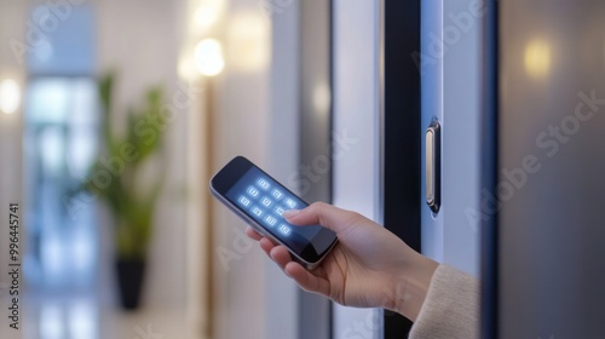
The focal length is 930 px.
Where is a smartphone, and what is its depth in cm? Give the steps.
Pixel: (270, 211)
Edge pixels: (220, 170), (324, 257)
Apparent size = √((324 - 220)² + (257 - 170)²) = 136 px
Actual size ≈ 14.1 cm
Distance = focal length × actual size / apparent size = 930 × 14.1 / 136 = 96.4 cm
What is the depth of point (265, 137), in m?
1.39
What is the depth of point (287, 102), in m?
1.37
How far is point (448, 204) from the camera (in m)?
0.96
